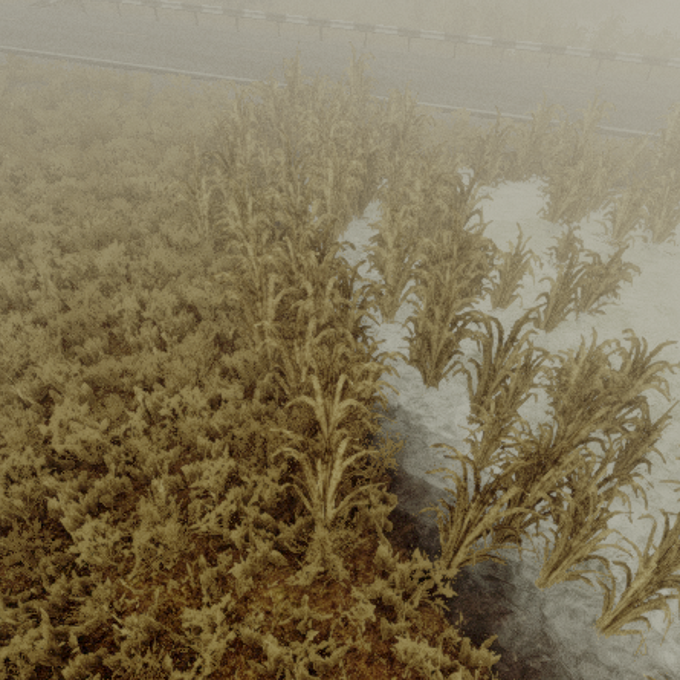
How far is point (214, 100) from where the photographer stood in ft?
52.8

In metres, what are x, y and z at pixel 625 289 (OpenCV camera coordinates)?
(6.05, -1.03, 10.08)

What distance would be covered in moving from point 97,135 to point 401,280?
9597 millimetres

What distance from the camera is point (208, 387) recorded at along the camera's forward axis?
6.38m

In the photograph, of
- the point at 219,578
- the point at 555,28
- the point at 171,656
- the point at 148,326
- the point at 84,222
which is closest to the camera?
the point at 171,656

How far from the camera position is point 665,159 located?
12607 mm

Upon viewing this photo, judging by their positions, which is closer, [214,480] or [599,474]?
[599,474]

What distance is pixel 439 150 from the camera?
36.2 ft

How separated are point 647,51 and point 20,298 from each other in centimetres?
2559

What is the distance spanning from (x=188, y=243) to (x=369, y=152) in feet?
14.1

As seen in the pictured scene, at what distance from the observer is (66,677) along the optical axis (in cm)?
390

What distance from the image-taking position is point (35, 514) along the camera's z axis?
5349 mm

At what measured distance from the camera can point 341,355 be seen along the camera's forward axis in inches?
235

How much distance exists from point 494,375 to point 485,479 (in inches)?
51.7

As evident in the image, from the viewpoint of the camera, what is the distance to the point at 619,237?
10.4 metres

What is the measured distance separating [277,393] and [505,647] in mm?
3920

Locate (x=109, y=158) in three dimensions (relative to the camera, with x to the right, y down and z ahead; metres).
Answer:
(-5.09, -3.96, 11.85)

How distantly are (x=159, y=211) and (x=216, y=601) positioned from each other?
776 centimetres

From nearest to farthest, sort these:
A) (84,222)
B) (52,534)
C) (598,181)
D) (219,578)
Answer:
(219,578)
(52,534)
(84,222)
(598,181)

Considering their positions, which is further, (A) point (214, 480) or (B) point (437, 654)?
(A) point (214, 480)

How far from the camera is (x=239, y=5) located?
28.3m

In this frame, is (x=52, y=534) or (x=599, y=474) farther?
(x=52, y=534)

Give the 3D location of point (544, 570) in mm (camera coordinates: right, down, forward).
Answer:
(2117, 2388, 4674)
